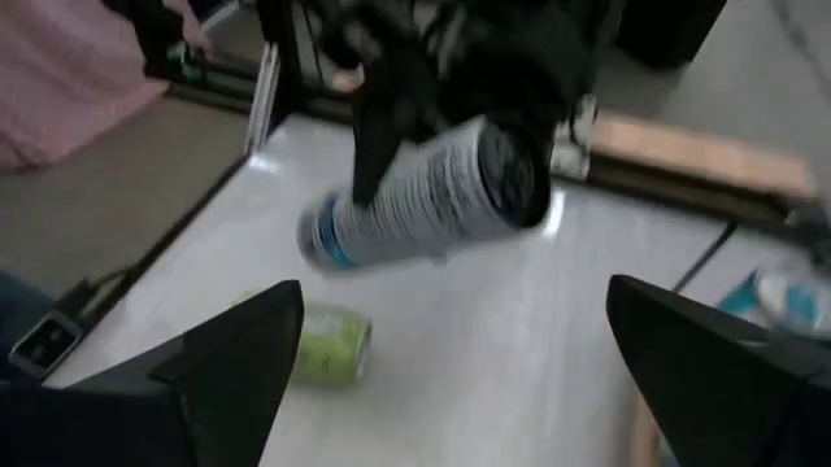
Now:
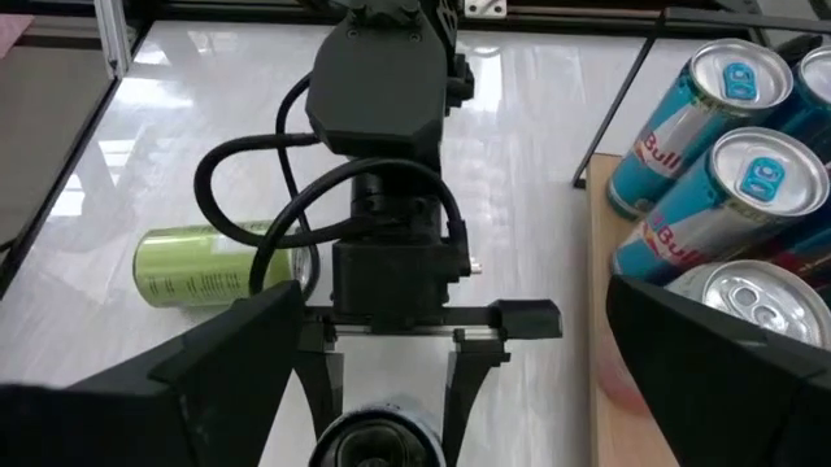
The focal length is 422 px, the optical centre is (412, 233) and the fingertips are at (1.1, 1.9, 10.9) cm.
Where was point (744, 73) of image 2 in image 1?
[808, 300]
